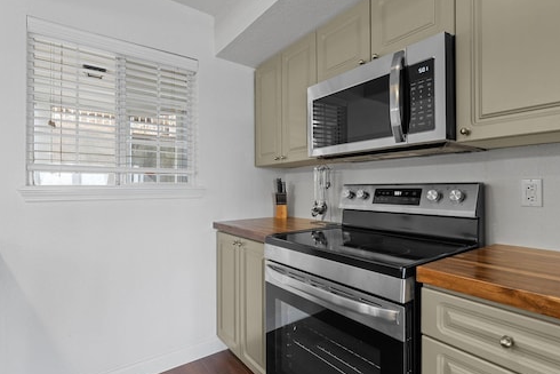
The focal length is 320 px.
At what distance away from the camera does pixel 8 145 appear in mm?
1753

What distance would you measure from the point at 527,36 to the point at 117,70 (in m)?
2.18

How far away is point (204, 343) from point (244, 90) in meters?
1.96

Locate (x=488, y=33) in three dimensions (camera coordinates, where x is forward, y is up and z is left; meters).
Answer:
(1.17, 0.57, -0.78)

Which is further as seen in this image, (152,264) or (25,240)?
(152,264)

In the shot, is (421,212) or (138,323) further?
(138,323)

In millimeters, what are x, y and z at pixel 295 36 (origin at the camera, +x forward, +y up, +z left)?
(2098, 981, -105)

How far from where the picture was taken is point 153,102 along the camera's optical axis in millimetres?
2259

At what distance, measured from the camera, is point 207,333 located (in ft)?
7.94

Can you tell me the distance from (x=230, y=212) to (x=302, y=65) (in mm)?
1204

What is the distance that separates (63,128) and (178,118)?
2.35 ft

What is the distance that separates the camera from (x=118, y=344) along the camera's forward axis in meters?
2.09

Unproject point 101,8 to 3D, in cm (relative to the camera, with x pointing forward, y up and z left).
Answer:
(203, 110, 110)

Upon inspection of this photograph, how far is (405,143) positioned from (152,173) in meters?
1.65

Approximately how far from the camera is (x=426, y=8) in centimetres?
136

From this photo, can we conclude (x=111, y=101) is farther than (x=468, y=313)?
Yes

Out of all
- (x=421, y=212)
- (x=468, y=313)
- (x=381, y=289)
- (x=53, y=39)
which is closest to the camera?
(x=468, y=313)

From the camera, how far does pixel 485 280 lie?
884mm

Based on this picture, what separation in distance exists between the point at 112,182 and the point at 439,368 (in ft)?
6.61

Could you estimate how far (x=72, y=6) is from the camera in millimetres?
1933

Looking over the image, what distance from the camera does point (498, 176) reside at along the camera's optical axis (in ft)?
4.67

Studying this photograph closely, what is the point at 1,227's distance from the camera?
5.73 feet

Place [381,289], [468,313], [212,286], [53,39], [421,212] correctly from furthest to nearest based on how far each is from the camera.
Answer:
[212,286]
[53,39]
[421,212]
[381,289]
[468,313]
